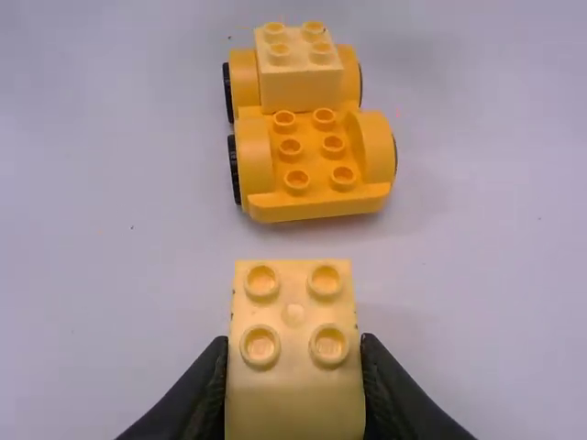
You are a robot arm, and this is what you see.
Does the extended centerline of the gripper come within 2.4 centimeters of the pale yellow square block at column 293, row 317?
Yes.

